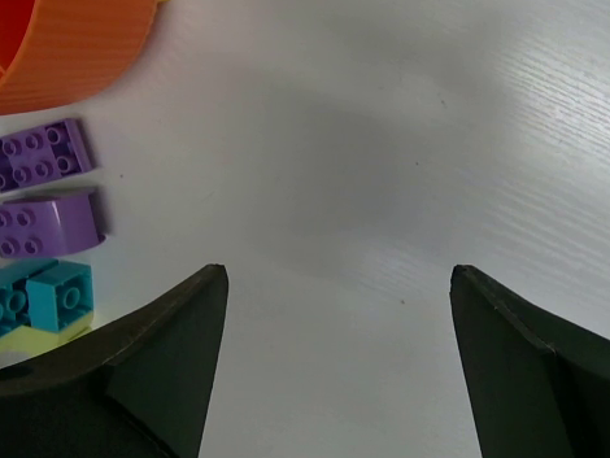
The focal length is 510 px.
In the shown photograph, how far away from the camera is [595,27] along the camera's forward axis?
0.207 meters

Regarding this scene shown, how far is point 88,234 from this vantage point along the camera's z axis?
29.9 cm

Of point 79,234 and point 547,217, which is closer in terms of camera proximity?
point 547,217

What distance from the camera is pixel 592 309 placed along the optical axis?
244 mm

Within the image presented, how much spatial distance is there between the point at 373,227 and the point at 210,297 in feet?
0.479

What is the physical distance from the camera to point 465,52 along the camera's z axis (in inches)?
8.94

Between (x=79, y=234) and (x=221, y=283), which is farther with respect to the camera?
(x=79, y=234)

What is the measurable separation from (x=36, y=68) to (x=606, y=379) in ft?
0.700

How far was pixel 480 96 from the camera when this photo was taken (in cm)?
23.1

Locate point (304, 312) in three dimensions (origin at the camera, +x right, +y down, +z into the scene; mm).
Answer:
(0, 47, 296)

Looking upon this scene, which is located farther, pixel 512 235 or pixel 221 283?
pixel 512 235

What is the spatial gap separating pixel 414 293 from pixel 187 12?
189 mm

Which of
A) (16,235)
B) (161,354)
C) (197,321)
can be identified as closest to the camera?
(161,354)

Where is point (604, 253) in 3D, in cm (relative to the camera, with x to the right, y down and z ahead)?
(14.4, 1.2, 23.5)

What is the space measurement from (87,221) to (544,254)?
0.809 feet

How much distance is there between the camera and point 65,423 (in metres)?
0.067

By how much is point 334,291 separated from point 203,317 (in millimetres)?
163

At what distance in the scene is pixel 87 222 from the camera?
0.976 feet

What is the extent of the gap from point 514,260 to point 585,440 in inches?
7.65

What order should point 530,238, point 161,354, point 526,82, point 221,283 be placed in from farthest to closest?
1. point 530,238
2. point 526,82
3. point 221,283
4. point 161,354

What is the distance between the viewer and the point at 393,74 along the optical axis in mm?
240

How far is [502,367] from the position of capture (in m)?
0.102

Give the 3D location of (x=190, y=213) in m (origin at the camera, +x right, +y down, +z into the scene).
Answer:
(-0.065, -0.009, 0.299)
